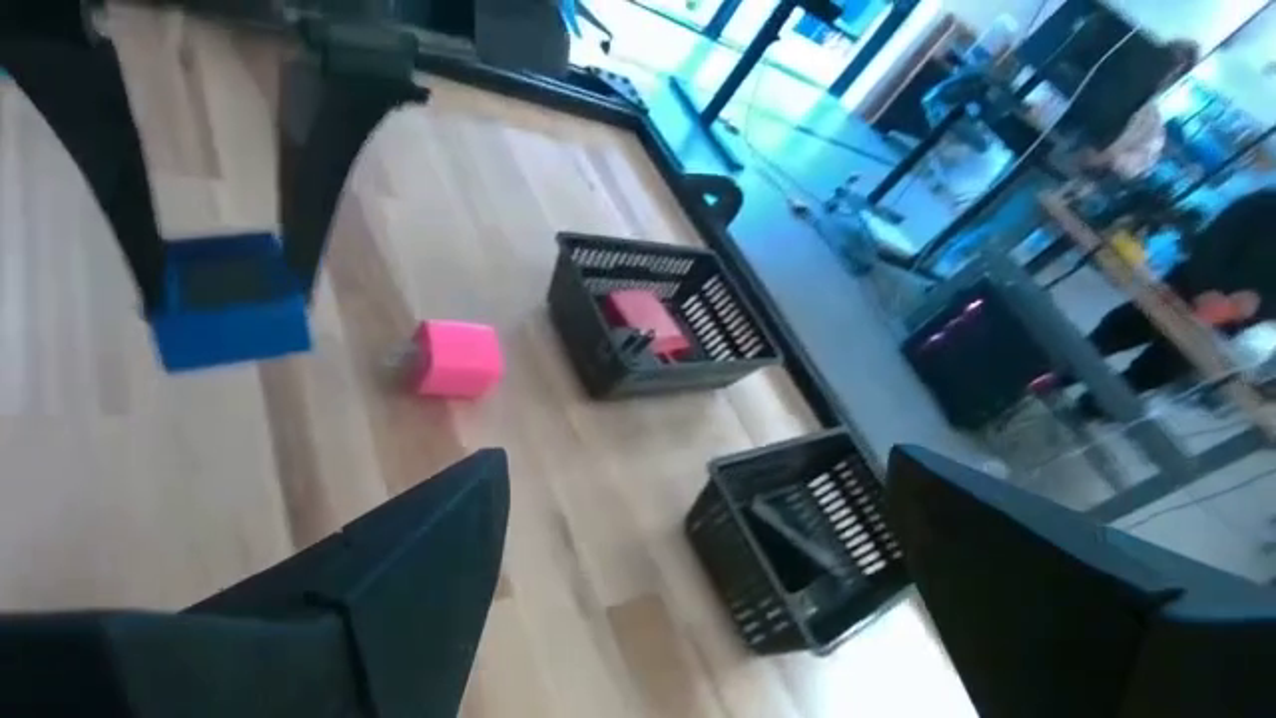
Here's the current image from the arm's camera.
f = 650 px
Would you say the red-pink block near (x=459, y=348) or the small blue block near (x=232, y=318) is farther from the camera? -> The red-pink block lies farther out.
